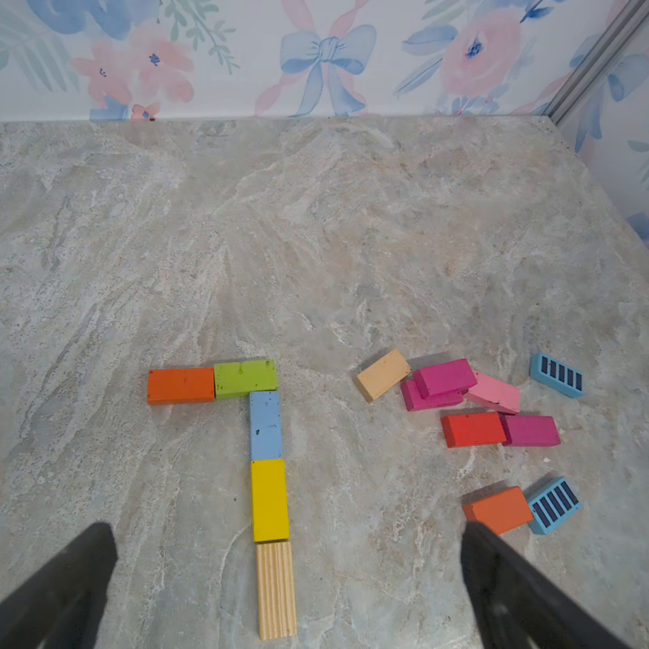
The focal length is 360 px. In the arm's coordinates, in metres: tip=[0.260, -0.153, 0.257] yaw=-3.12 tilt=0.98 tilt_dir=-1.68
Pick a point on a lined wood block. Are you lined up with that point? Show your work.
Lined wood block: at (275, 590)
Going straight down, the gripper lands at: (237, 540)
Offset right in the picture ≈ 0.032 m
Offset up in the picture ≈ -0.033 m
Picture right, in the arm's axes = (cos(yaw), sin(yaw)) = (cos(-3.12), sin(-3.12)) = (-1.000, -0.022)
Picture up, in the arm's axes = (-sin(yaw), cos(yaw)) = (0.022, -1.000)
Move = offset right × picture right + offset up × picture up = 0.032 × (-1.000, -0.022) + (-0.033) × (0.022, -1.000) = (-0.033, 0.032) m
Goal = tip + move = (0.260, -0.153) + (-0.033, 0.032) = (0.227, -0.121) m
Length of the move = √((-0.033)² + 0.032²) = 0.046 m
Lined up (within 0.02 m)? 0.046 ≥ 0.02, so no
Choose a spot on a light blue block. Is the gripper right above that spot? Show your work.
Light blue block: at (266, 425)
Going straight down, the gripper lands at: (237, 540)
Offset right in the picture ≈ 0.021 m
Offset up in the picture ≈ 0.090 m
Picture right, in the arm's axes = (cos(yaw), sin(yaw)) = (cos(-3.12), sin(-3.12)) = (-1.000, -0.022)
Picture up, in the arm's axes = (-sin(yaw), cos(yaw)) = (0.022, -1.000)
Move = offset right × picture right + offset up × picture up = 0.021 × (-1.000, -0.022) + 0.090 × (0.022, -1.000) = (-0.019, -0.090) m
Goal = tip + move = (0.260, -0.153) + (-0.019, -0.090) = (0.241, -0.243) m
Length of the move = √((-0.019)² + (-0.090)²) = 0.092 m
Lined up (within 0.02 m)? 0.092 ≥ 0.02, so no
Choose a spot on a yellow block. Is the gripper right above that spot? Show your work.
Yellow block: at (270, 500)
Going straight down, the gripper lands at: (237, 540)
Offset right in the picture ≈ 0.026 m
Offset up in the picture ≈ 0.028 m
Picture right, in the arm's axes = (cos(yaw), sin(yaw)) = (cos(-3.12), sin(-3.12)) = (-1.000, -0.022)
Picture up, in the arm's axes = (-sin(yaw), cos(yaw)) = (0.022, -1.000)
Move = offset right × picture right + offset up × picture up = 0.026 × (-1.000, -0.022) + 0.028 × (0.022, -1.000) = (-0.025, -0.029) m
Goal = tip + move = (0.260, -0.153) + (-0.025, -0.029) = (0.235, -0.182) m
Length of the move = √((-0.025)² + (-0.029)²) = 0.038 m
Lined up (within 0.02 m)? 0.038 ≥ 0.02, so no
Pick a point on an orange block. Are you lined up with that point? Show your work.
Orange block: at (179, 384)
Going straight down, the gripper lands at: (237, 540)
Offset right in the picture ≈ -0.062 m
Offset up in the picture ≈ 0.122 m
Picture right, in the arm's axes = (cos(yaw), sin(yaw)) = (cos(-3.12), sin(-3.12)) = (-1.000, -0.022)
Picture up, in the arm's axes = (-sin(yaw), cos(yaw)) = (0.022, -1.000)
Move = offset right × picture right + offset up × picture up = -0.062 × (-1.000, -0.022) + 0.122 × (0.022, -1.000) = (0.065, -0.121) m
Goal = tip + move = (0.260, -0.153) + (0.065, -0.121) = (0.325, -0.274) m
Length of the move = √(0.065² + (-0.121)²) = 0.137 m
Lined up (within 0.02 m)? 0.137 ≥ 0.02, so no
